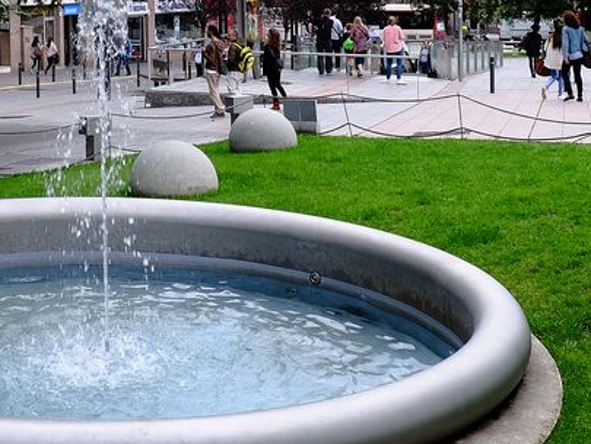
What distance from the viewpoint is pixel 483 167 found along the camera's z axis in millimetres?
14051

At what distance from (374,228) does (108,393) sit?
440 centimetres

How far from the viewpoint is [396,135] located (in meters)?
18.1

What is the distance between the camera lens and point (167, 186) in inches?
511

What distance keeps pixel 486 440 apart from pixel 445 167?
26.0 feet

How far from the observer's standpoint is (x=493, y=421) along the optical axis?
6.83 meters

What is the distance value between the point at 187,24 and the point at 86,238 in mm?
55573

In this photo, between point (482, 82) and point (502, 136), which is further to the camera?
point (482, 82)

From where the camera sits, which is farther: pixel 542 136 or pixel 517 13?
pixel 517 13

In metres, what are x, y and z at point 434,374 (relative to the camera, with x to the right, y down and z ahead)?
(0.67, 0.75, 6.37)

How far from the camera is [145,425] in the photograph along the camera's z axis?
5.52m

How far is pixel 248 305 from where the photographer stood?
9.72 metres

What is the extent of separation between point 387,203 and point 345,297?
108 inches

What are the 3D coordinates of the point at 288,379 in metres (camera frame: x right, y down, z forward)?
(-0.05, 0.96, 7.86)

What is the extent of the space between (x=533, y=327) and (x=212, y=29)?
581 inches

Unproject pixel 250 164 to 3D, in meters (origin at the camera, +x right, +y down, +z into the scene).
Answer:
(-0.54, -0.68, 14.86)

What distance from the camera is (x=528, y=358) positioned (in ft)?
24.5

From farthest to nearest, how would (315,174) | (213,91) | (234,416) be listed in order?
(213,91), (315,174), (234,416)

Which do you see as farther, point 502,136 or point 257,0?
point 257,0

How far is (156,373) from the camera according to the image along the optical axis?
7.80 metres

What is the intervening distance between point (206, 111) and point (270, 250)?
41.2 feet

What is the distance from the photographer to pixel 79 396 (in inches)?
284

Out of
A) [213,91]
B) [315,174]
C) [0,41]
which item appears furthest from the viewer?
[0,41]
